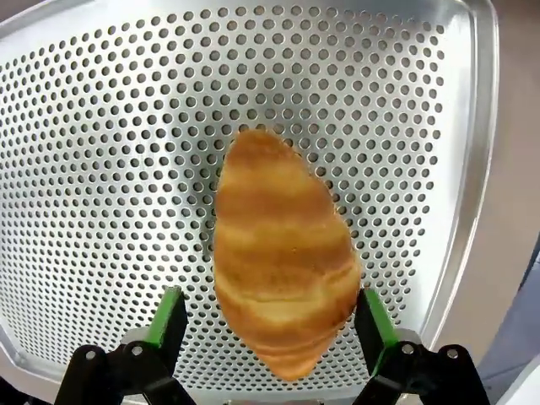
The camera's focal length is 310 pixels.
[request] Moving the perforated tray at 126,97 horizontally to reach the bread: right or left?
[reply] right
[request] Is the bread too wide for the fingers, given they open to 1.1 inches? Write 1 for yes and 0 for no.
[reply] 1
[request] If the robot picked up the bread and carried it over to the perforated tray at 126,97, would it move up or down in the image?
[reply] up
